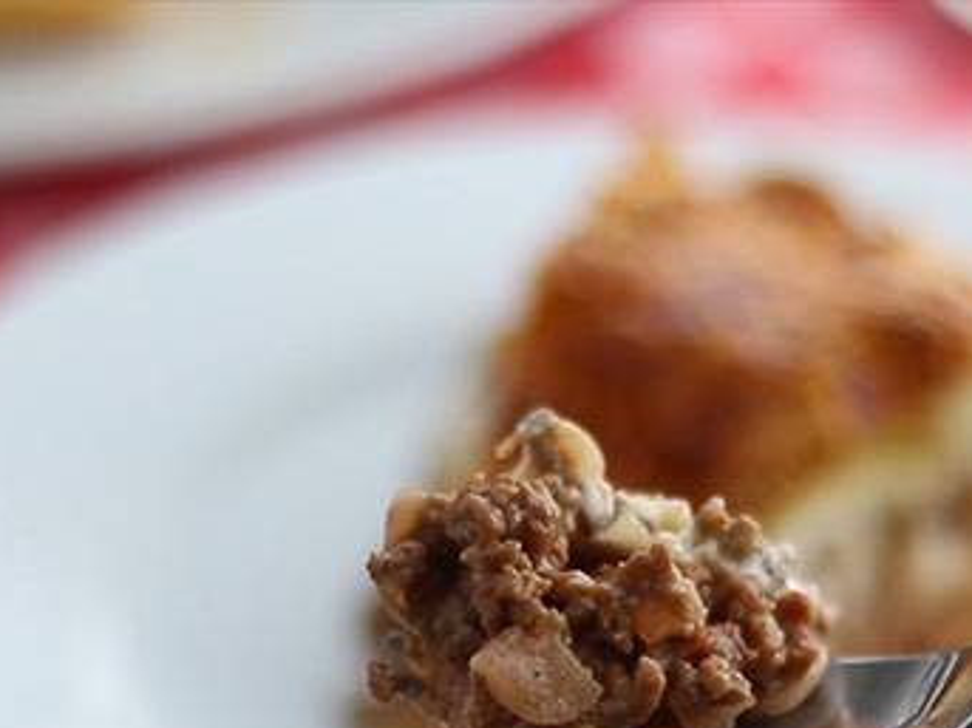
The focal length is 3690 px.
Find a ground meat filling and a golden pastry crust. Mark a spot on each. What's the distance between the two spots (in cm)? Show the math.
Ground meat filling: at (579, 621), depth: about 39.9 cm
Golden pastry crust: at (738, 332), depth: about 60.9 cm
Offset in the image plane: about 5.3 cm
Depth offset = 60.9 - 39.9 = 21.0 cm
Distance = sqrt(offset in the image plane^2 + depth offset^2) = sqrt(5.3^2 + 21.0^2) = 21.7 cm
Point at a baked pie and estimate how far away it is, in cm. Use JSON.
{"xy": [834, 434], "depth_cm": 61.0}
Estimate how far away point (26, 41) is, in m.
0.746
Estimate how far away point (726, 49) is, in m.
0.775
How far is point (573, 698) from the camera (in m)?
0.397
